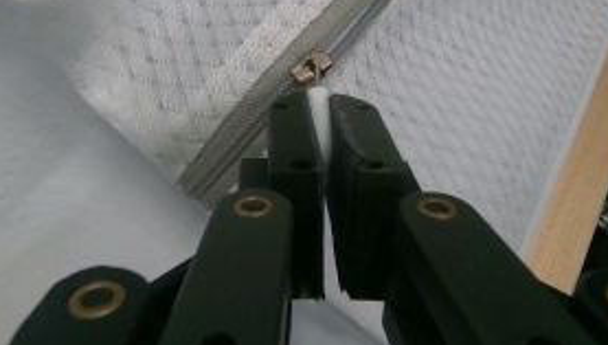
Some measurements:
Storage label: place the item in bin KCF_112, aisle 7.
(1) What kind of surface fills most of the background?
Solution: White textured fabric
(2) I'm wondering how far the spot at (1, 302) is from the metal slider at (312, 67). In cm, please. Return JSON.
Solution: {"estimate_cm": 10.0}
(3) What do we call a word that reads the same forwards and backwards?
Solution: A palindrome
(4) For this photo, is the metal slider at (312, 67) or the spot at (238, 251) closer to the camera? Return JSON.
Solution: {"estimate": "spot at (238, 251)"}
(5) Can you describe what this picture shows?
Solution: A dark gripper with two jaws is closed on the pull of a zipper that runs across white textured fabric, with a wooden edge at the right.
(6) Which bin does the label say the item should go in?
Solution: KCF_112
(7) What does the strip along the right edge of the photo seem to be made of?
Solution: Light-coloured wood
